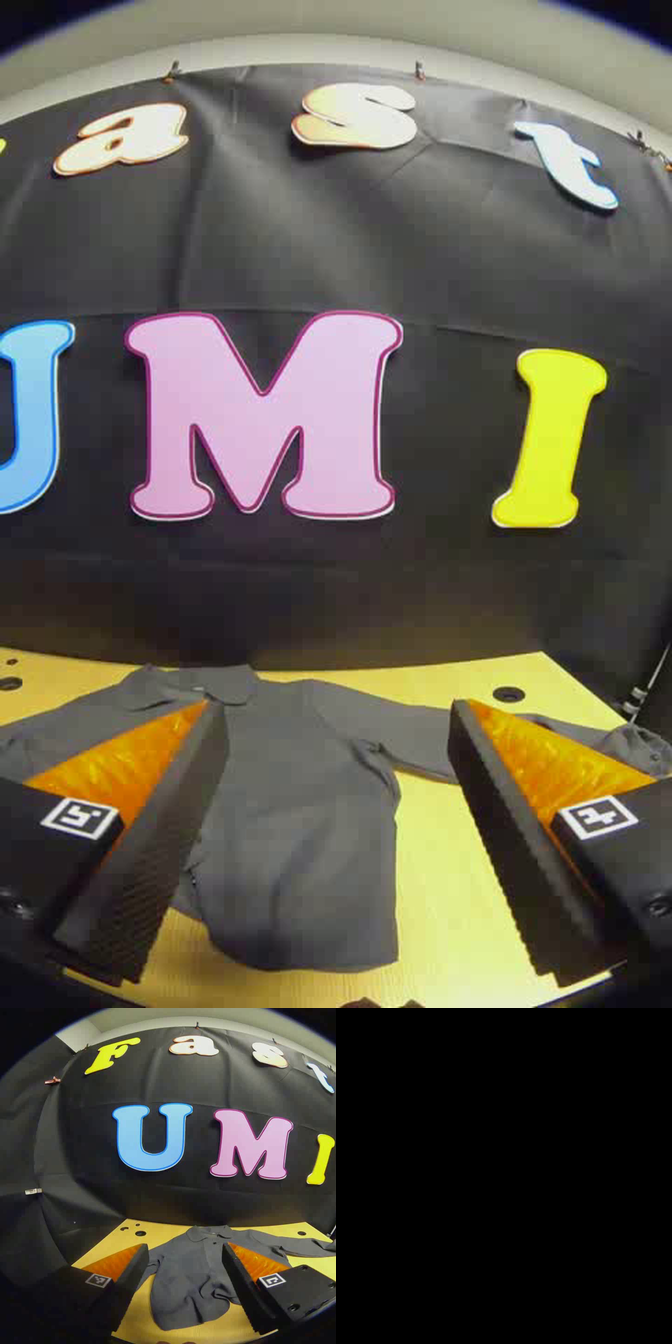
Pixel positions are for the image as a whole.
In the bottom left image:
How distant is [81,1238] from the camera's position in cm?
69.0

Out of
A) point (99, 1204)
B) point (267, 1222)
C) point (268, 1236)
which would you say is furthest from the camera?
point (99, 1204)

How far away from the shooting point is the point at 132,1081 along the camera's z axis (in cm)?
53.6

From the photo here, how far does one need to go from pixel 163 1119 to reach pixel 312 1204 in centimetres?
90.1

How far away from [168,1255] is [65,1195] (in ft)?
2.100

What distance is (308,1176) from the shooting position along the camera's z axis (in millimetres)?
474

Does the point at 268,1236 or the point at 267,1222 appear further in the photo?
the point at 267,1222

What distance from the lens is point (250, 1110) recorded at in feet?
1.552

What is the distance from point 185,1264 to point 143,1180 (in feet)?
1.388

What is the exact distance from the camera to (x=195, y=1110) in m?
0.524

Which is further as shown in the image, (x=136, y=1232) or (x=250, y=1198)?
(x=136, y=1232)

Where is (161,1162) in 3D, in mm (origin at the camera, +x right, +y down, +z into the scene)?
(-26, -63, 600)

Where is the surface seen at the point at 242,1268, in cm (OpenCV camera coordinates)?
(5.8, 8.6, 8.8)

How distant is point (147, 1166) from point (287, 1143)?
60.9cm

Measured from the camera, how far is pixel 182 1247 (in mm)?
520

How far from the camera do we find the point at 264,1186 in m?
0.551

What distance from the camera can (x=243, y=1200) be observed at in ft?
1.941
